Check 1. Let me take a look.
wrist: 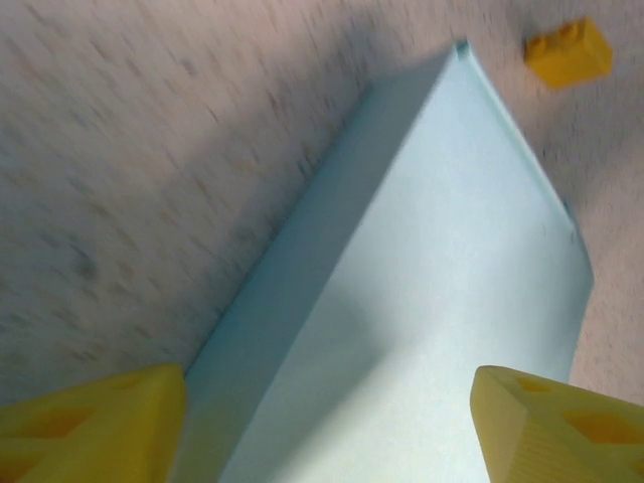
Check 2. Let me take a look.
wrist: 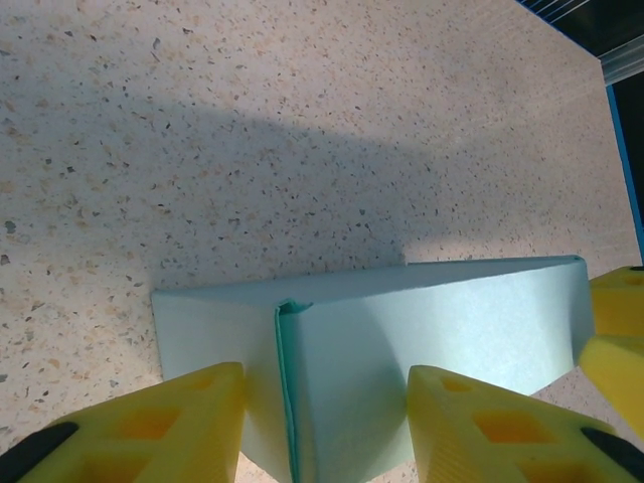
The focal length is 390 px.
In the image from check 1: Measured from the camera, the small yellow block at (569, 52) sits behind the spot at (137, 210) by 10.6 cm.
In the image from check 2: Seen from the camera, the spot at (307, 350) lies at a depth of 8.0 cm.
